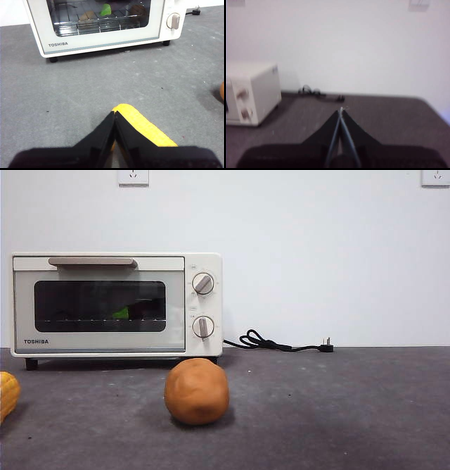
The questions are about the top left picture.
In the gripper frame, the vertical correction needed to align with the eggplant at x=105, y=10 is 4.0 inches up.
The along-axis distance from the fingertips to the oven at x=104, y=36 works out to 11.6 inches.
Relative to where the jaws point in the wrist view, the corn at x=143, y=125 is 1.5 inches down.
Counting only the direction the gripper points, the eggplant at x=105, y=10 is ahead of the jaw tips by 11.1 inches.
